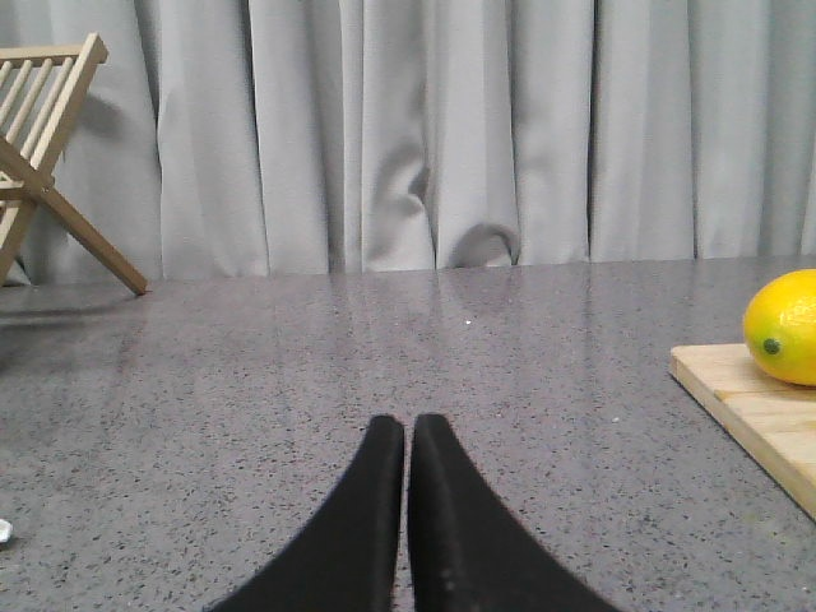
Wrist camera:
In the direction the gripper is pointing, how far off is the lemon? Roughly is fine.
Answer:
199 millimetres
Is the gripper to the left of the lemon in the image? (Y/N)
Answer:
Y
